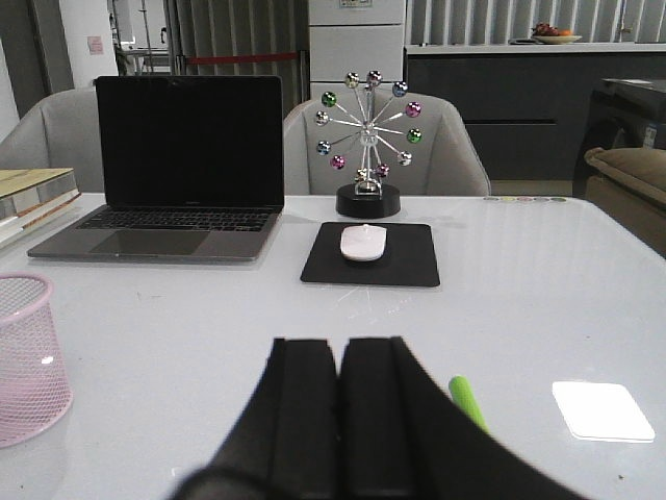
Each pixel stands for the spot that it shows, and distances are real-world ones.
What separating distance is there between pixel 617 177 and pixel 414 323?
4.008 feet

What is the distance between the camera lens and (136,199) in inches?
33.61

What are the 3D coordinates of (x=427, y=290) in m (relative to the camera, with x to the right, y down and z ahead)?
(0.109, 0.058, 0.574)

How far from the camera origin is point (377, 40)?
10.162ft

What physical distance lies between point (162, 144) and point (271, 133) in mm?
177

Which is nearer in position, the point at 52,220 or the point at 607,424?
the point at 607,424

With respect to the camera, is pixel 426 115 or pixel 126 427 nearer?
pixel 126 427

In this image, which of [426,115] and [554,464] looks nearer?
[554,464]

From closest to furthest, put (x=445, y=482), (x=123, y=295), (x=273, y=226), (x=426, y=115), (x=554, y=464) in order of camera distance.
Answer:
(x=445, y=482), (x=554, y=464), (x=123, y=295), (x=273, y=226), (x=426, y=115)

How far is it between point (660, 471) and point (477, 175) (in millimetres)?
658

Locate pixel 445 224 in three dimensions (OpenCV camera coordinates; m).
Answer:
(0.174, -0.020, 0.769)

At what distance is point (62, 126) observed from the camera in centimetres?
120.3

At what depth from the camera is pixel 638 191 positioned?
135.0 cm

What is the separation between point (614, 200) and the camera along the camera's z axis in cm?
145.4

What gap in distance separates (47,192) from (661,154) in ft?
4.849

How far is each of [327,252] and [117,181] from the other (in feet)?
1.334

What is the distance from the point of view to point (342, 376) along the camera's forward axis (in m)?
0.106

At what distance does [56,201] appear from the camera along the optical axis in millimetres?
808

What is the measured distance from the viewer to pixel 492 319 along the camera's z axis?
51.2 centimetres

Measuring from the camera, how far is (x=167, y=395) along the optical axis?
1.358 feet

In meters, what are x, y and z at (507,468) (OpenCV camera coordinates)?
(0.026, 0.034, 0.075)

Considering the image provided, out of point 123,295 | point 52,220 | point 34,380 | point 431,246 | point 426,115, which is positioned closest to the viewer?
point 34,380

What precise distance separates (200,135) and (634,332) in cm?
64.5
